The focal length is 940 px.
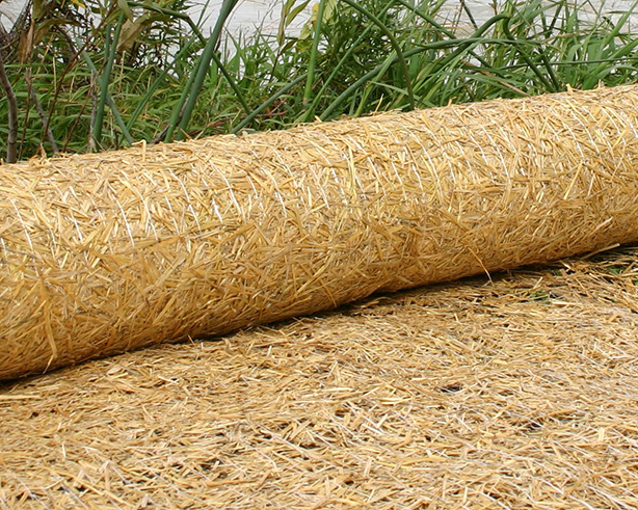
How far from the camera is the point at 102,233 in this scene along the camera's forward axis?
177 cm

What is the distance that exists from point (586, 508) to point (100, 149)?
1642 millimetres

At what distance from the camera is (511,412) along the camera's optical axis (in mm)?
1605

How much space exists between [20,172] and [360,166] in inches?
26.6

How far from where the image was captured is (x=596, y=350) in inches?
73.4

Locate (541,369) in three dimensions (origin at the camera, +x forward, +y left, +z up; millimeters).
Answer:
(1780, -422, -217)

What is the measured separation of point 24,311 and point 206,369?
1.12 feet

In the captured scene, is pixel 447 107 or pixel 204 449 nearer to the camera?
pixel 204 449

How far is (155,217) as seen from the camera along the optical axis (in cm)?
182

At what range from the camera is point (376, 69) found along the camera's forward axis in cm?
254

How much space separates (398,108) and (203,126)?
2.10 feet

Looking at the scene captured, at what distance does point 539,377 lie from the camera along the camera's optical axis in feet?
5.72

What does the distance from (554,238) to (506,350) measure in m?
0.43

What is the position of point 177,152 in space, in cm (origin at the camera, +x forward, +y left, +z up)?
(199, 30, 22)

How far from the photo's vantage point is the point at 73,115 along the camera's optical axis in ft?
9.49

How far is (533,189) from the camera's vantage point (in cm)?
210

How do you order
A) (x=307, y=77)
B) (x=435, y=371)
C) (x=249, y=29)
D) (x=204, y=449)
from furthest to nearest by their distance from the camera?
1. (x=249, y=29)
2. (x=307, y=77)
3. (x=435, y=371)
4. (x=204, y=449)

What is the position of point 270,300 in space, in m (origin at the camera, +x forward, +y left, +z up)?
(1.93, 0.10, -0.09)

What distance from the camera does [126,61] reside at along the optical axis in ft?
11.3

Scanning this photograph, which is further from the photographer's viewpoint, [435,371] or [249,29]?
[249,29]

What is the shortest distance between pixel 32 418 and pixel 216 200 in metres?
0.52

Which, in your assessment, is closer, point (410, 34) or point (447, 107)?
point (447, 107)

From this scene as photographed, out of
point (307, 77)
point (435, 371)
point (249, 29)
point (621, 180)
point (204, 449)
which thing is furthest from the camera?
point (249, 29)
